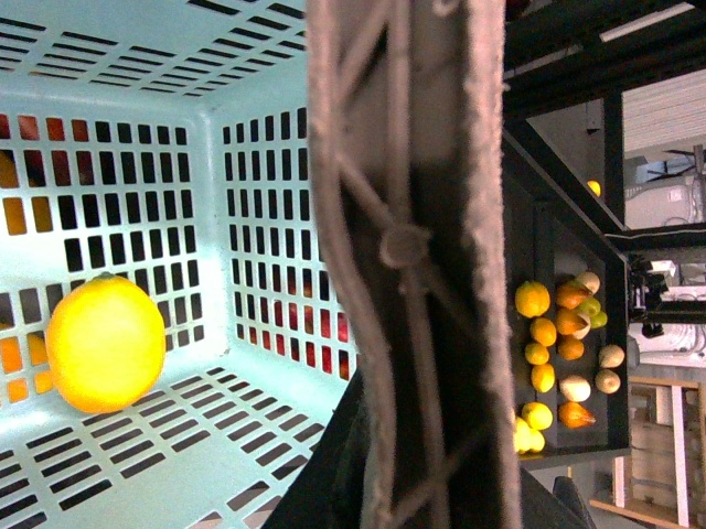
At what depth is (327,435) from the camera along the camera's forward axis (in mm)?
72

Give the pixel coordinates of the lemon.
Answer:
(106, 343)

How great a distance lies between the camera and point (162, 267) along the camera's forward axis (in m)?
0.141

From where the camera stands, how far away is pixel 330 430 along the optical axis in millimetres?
74

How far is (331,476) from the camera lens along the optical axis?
0.064 m
